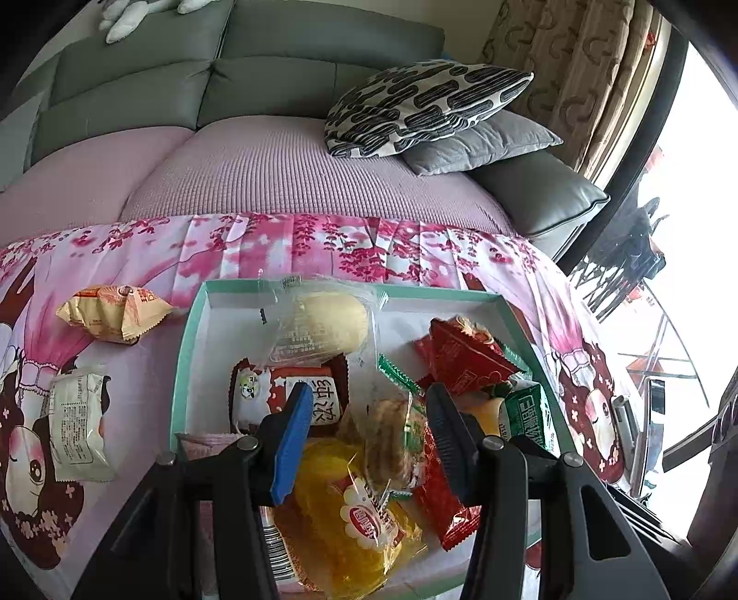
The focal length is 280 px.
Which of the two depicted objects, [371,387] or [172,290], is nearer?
[371,387]

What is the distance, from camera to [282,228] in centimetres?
30.2

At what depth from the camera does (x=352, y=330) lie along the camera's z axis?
185 millimetres

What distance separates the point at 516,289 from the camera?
14.02 inches

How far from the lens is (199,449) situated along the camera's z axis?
120mm

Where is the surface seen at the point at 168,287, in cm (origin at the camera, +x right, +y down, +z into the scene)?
(-18.2, -2.8, 21.1)

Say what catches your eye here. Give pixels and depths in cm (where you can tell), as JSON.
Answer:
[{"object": "red-and-white packet", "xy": [286, 393]}, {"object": "grey sofa", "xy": [276, 96], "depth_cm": 60.9}, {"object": "yellow packet", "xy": [350, 521], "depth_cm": 10.4}, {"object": "clear bun packet", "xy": [318, 323]}, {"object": "shallow green-rimmed box", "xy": [193, 323], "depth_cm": 17.5}]

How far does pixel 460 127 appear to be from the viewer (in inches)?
16.76

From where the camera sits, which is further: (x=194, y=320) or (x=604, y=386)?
(x=604, y=386)

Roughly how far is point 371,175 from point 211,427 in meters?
0.429

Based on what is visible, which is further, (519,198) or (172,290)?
(519,198)

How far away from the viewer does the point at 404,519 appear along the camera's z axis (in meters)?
0.125

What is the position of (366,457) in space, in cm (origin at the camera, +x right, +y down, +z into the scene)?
(-0.1, 6.9, 12.8)

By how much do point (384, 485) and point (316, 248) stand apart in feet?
0.790

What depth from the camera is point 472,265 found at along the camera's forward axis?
362 millimetres

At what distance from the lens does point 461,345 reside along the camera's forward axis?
183mm

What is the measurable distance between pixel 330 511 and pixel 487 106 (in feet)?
1.929

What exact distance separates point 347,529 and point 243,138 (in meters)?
0.623
